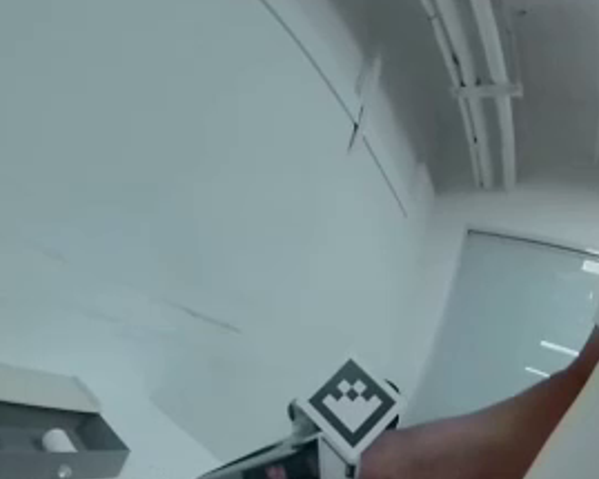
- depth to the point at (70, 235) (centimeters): 64.9
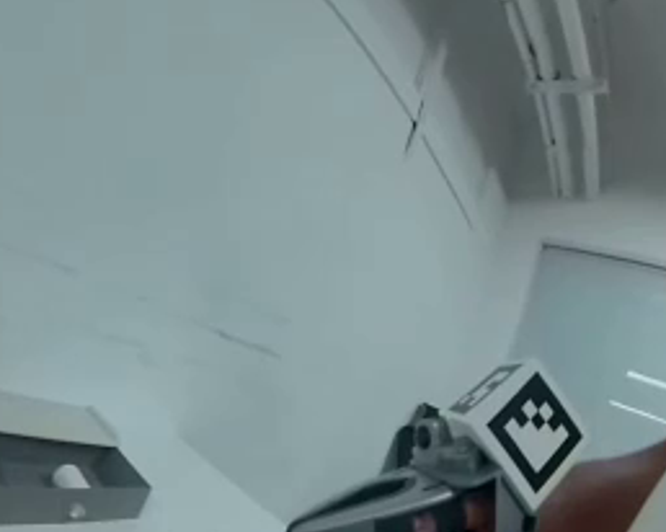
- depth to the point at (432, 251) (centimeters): 198.3
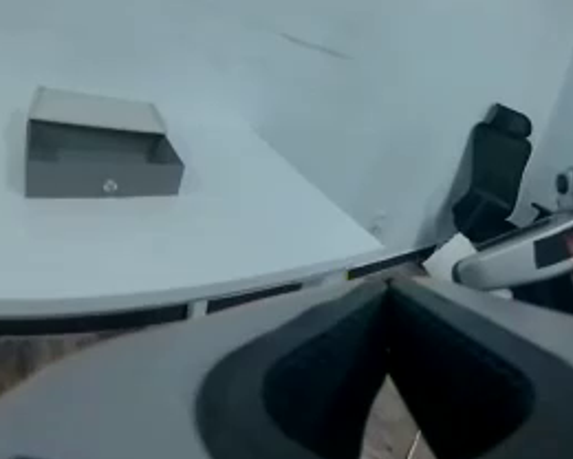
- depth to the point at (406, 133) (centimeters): 136.3
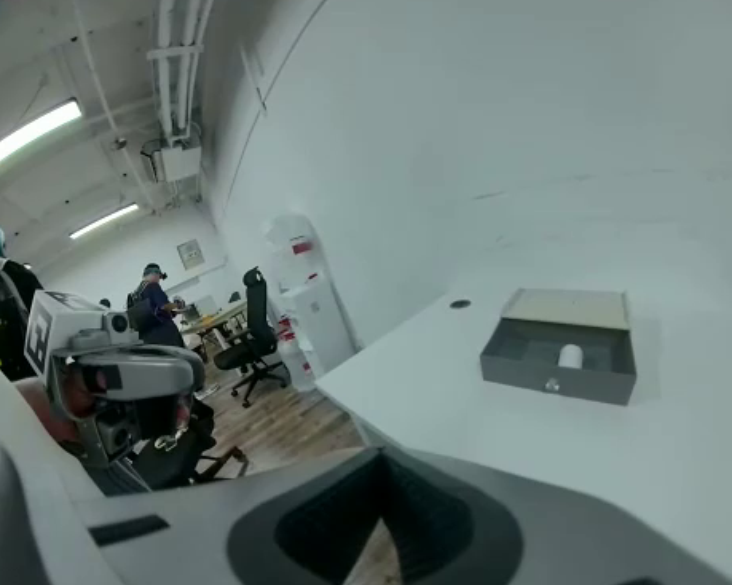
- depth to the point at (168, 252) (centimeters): 396.1
